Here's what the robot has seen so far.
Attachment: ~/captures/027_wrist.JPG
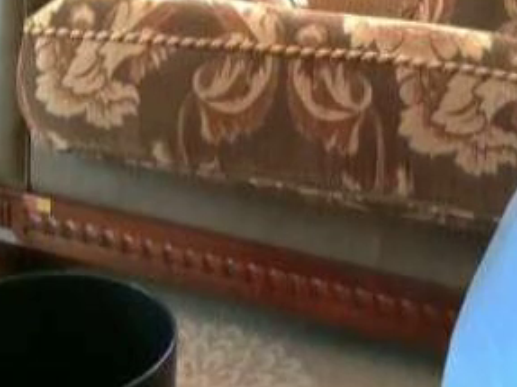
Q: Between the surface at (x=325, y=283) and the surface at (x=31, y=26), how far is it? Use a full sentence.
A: The surface at (x=31, y=26) and the surface at (x=325, y=283) are 0.593 m apart.
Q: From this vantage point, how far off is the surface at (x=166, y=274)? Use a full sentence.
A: The camera is separated from the surface at (x=166, y=274) by 1.100 m.
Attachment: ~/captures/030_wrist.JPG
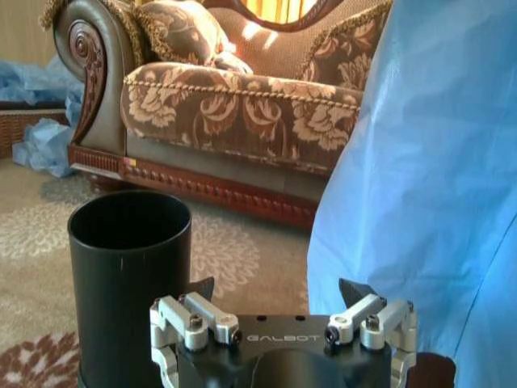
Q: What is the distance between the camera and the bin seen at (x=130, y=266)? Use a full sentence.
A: The range from the camera to the bin seen at (x=130, y=266) is 0.427 m.
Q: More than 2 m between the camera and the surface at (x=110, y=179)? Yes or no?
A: no
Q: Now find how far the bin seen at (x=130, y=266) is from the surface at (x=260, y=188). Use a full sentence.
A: The direct distance between the surface at (x=260, y=188) and the bin seen at (x=130, y=266) works out to 0.651 m.
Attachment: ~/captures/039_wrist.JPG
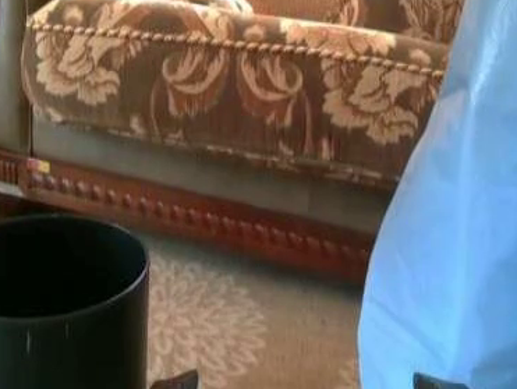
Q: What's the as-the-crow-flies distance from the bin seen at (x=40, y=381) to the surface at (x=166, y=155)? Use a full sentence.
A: The distance from the bin seen at (x=40, y=381) to the surface at (x=166, y=155) is 0.642 m.
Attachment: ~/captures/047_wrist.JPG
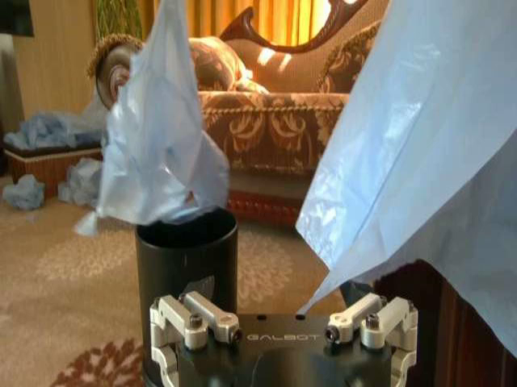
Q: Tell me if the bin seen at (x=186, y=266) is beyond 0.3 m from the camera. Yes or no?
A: yes
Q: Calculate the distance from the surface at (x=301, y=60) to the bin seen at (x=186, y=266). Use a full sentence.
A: The Euclidean distance from the surface at (x=301, y=60) to the bin seen at (x=186, y=266) measures 1.570 m.
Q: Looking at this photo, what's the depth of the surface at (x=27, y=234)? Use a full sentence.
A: Measured from the camera, the surface at (x=27, y=234) is 1.101 m away.
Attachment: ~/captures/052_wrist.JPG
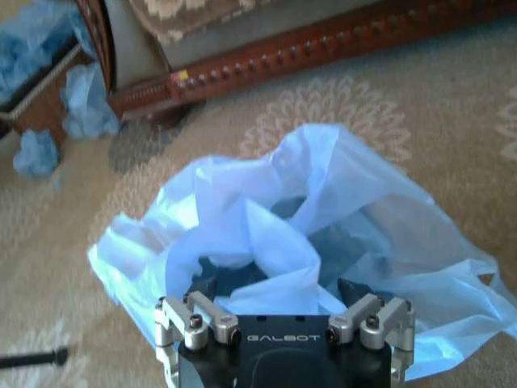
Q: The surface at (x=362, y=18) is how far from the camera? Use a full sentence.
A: By my estimate, the surface at (x=362, y=18) is 0.614 m from the camera.
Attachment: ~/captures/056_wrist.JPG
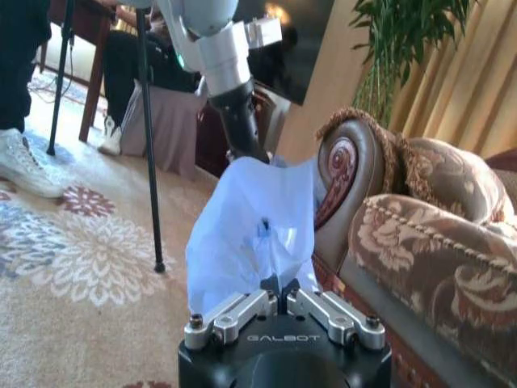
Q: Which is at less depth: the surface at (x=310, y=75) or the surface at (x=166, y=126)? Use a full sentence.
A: For the surface at (x=310, y=75) versus the surface at (x=166, y=126), closer to the camera is the surface at (x=166, y=126).
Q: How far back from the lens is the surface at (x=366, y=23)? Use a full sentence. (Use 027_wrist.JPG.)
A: The estimated depth of the surface at (x=366, y=23) from the camera is 0.934 m.
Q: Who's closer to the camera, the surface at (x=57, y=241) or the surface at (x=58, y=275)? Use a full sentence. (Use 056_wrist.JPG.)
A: For the surface at (x=57, y=241) versus the surface at (x=58, y=275), closer to the camera is the surface at (x=58, y=275).
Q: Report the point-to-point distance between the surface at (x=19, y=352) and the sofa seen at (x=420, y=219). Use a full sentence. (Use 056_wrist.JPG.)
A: The 3D distance between the surface at (x=19, y=352) and the sofa seen at (x=420, y=219) comes to 0.924 m.
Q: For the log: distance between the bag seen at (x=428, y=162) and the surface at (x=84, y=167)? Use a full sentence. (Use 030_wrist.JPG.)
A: From the bag seen at (x=428, y=162) to the surface at (x=84, y=167) it is 1.270 m.
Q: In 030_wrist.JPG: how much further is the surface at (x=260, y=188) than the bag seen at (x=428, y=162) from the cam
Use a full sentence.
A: The surface at (x=260, y=188) is more remote from the camera than the bag seen at (x=428, y=162) by 0.820 m.
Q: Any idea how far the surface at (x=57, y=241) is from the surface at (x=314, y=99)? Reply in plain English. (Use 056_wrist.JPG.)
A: Straight-line distance, the surface at (x=57, y=241) to the surface at (x=314, y=99): 2.381 m.
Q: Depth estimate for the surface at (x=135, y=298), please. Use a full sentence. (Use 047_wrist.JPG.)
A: By my estimate, the surface at (x=135, y=298) is 0.808 m from the camera.
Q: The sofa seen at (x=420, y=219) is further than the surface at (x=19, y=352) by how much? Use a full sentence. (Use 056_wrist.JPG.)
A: The extra depth of the sofa seen at (x=420, y=219) over the surface at (x=19, y=352) is 0.259 m.
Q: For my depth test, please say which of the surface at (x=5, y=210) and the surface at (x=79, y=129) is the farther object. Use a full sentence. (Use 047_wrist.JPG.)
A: Between the surface at (x=5, y=210) and the surface at (x=79, y=129), the greater distance from the camera belongs to the surface at (x=79, y=129).
